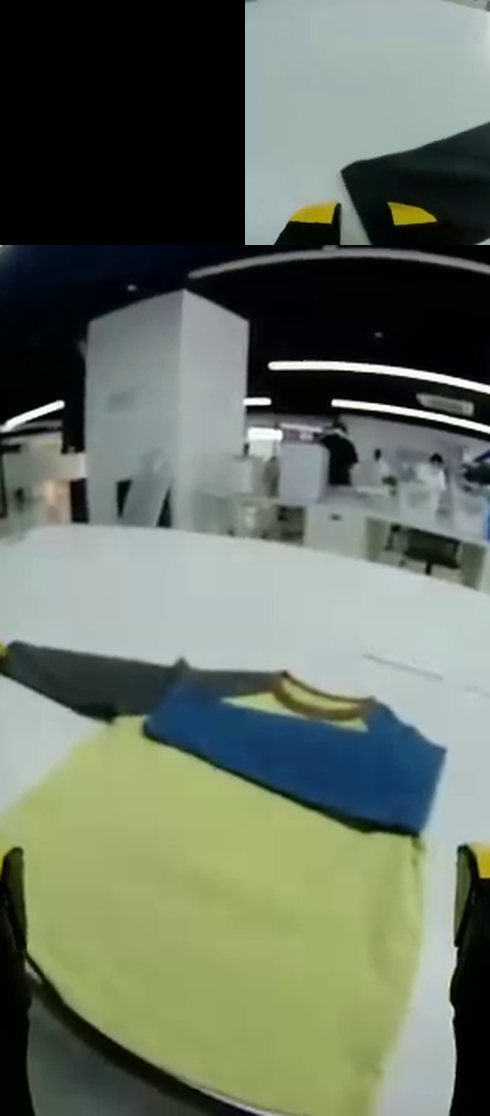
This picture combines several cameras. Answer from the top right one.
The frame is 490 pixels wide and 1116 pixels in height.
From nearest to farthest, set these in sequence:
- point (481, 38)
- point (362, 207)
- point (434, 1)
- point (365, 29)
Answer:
point (362, 207)
point (365, 29)
point (481, 38)
point (434, 1)

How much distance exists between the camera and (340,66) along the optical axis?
0.806 feet

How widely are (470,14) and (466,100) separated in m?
0.657

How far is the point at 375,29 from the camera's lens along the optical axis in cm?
35.5

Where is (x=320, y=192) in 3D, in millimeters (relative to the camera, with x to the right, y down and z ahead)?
(-32, 49, 128)

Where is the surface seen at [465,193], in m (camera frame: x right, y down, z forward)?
(0.075, 0.054, 0.129)

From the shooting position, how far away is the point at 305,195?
12.6 cm

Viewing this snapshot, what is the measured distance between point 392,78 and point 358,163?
12.5 centimetres

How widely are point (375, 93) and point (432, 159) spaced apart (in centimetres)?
9.4

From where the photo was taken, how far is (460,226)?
11.1 centimetres

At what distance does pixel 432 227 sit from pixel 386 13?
503 mm

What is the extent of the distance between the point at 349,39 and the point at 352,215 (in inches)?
10.99

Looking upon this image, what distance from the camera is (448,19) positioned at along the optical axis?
494mm

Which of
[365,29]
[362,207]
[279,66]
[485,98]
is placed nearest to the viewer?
[362,207]

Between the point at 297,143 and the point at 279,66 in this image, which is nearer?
the point at 297,143

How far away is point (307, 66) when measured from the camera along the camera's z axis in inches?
9.56

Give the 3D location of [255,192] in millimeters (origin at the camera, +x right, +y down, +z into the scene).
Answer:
(-82, 52, 122)

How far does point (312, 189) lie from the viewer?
0.424ft

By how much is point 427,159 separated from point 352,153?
0.198ft

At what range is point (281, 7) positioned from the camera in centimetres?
50.7

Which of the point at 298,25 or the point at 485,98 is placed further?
the point at 298,25

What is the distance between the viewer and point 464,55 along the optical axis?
1.011 feet
